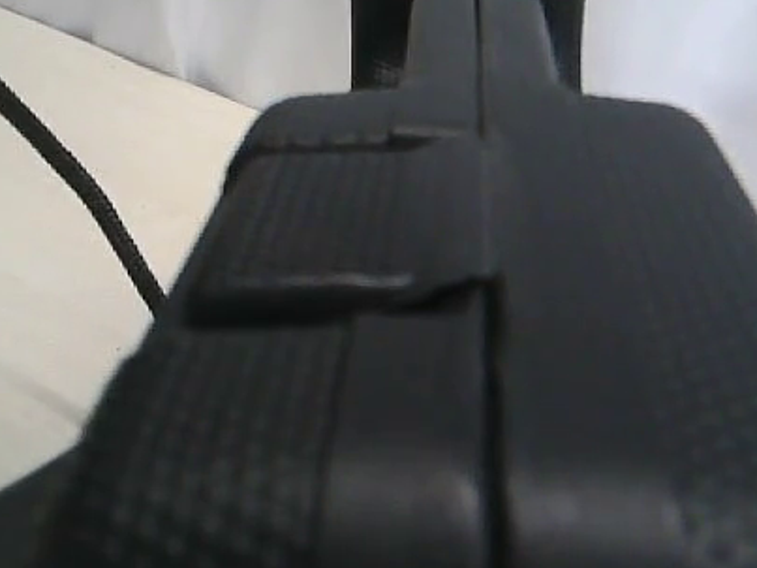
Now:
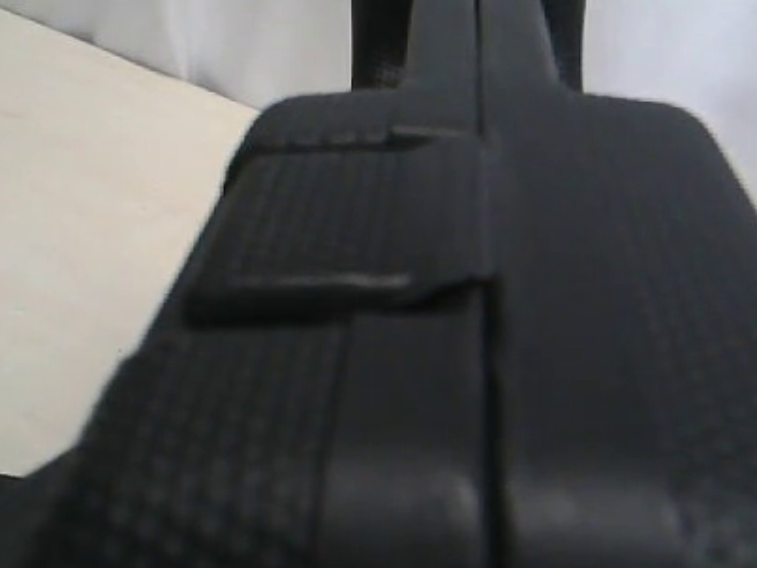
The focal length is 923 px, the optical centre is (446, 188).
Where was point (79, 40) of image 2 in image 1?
[79, 39]
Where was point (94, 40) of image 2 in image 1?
[94, 39]
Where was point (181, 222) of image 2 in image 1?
[180, 222]
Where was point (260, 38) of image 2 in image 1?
[259, 38]
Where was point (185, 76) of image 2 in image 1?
[184, 75]
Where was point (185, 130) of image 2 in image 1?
[183, 130]
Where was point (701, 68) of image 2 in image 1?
[701, 70]
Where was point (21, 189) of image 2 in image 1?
[20, 188]
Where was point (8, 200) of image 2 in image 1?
[7, 199]
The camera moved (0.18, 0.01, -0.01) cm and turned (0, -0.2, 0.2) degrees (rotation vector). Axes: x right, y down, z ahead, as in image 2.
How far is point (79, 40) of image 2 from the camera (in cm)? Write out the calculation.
Same point in image 1: (79, 39)
Lens distortion: small
Corrected for the turn = (79, 39) rotated by (0, 0.2, -0.2) degrees = (82, 40)
Parallax in x = 82 - 79 = 3 px, too small to triangulate
Depth ≈ 67.3 cm
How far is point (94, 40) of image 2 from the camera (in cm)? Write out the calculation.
Same point in image 1: (94, 39)
Lens distortion: small
Corrected for the turn = (94, 39) rotated by (0, 0.2, -0.2) degrees = (97, 40)
Parallax in x = 97 - 94 = 3 px, too small to triangulate
Depth ≈ 66.8 cm
